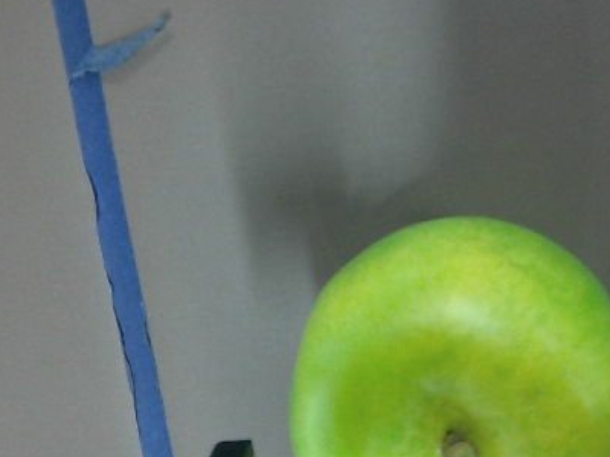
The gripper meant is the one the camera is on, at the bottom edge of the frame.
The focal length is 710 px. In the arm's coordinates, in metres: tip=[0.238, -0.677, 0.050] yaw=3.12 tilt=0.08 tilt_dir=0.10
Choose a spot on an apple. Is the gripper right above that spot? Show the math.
Apple: at (465, 386)
Where the gripper would land: (466, 452)
Gap right in the image ≈ 0.001 m
Gap up in the image ≈ 0.019 m
Image right, in the arm's axes = (cos(yaw), sin(yaw)) = (cos(3.12), sin(3.12)) = (-1.000, 0.022)
Image up, in the arm's axes = (-sin(yaw), cos(yaw)) = (-0.022, -1.000)
Move = gap right × image right + gap up × image up = 0.001 × (-1.000, 0.022) + 0.019 × (-0.022, -1.000) = (-0.001, -0.019) m
Goal = tip + move = (0.238, -0.677) + (-0.001, -0.019) = (0.237, -0.696) m
Distance to move = √((-0.001)² + (-0.019)²) = 0.019 m
Lined up (within 0.02 m)? 0.019 < 0.02, so yes
